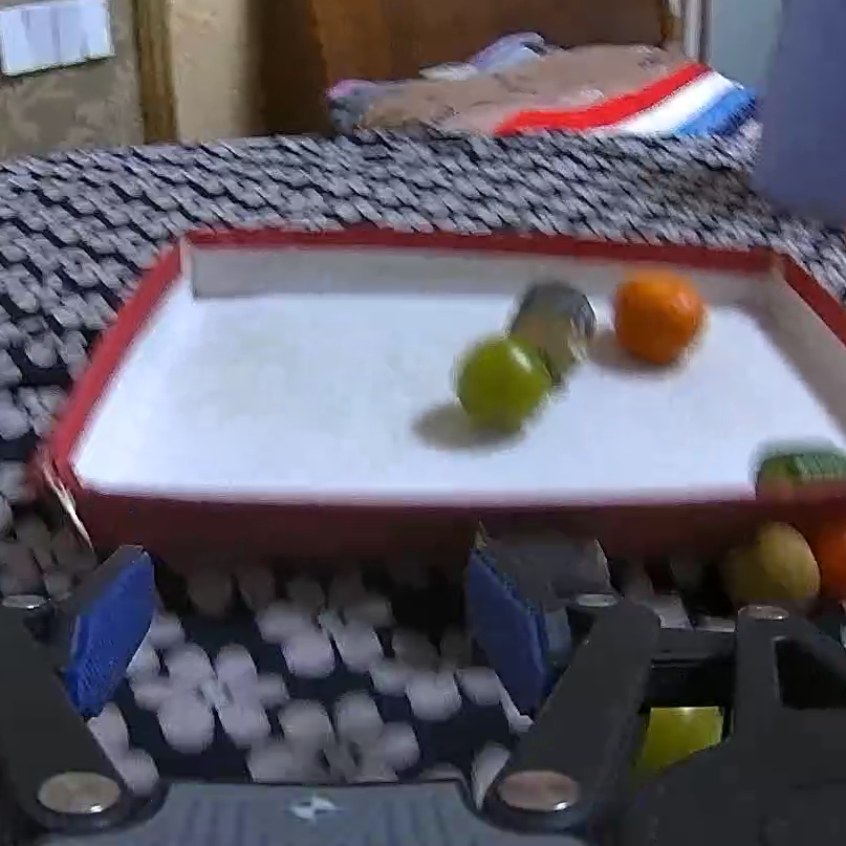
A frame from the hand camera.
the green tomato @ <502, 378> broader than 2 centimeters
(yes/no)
Yes.
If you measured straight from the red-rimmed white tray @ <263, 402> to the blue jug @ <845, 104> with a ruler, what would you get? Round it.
52 centimeters.
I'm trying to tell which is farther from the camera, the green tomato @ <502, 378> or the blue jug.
The blue jug.
